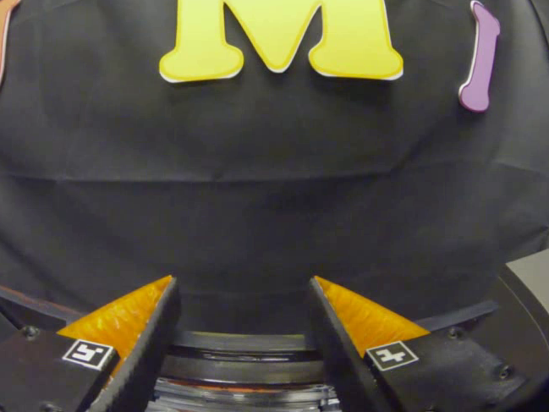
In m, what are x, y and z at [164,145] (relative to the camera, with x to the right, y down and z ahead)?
(-0.169, -0.104, 0.387)

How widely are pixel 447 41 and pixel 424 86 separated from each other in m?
0.13

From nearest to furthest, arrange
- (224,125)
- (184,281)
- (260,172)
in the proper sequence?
(224,125) → (260,172) → (184,281)

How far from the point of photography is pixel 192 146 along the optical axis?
0.39 meters

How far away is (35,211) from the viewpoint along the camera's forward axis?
426mm

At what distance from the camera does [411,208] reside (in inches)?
21.17

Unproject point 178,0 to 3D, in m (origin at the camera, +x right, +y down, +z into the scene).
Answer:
(-0.127, -0.324, 0.252)

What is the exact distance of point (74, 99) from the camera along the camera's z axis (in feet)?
1.05

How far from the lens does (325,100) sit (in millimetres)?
374

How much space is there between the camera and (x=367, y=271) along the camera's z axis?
621 millimetres

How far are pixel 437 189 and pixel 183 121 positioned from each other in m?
0.53

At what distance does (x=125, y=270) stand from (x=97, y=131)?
0.36m

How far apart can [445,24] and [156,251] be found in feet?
2.51

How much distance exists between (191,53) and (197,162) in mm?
192

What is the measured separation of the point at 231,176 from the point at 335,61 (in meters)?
0.26

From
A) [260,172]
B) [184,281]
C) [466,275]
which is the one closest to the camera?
[260,172]

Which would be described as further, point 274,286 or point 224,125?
point 274,286

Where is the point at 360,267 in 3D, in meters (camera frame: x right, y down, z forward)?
(0.205, 0.170, 0.609)

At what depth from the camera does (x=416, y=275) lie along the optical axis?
0.67 metres

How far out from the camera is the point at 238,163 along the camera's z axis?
41.8 cm

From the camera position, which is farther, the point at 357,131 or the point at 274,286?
the point at 274,286

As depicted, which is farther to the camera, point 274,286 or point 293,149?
point 274,286

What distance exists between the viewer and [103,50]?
28.4 cm
